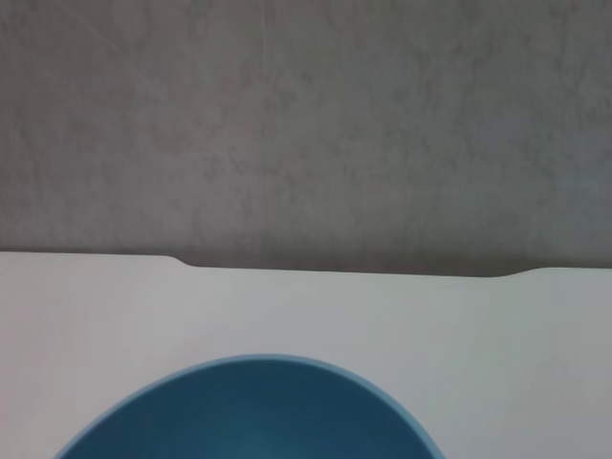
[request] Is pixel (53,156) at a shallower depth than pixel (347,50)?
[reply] No.
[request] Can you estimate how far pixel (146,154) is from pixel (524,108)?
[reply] Approximately 38.6 centimeters.
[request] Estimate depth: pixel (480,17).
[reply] Approximately 47.2 centimeters.
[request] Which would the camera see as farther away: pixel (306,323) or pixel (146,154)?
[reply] Pixel (146,154).
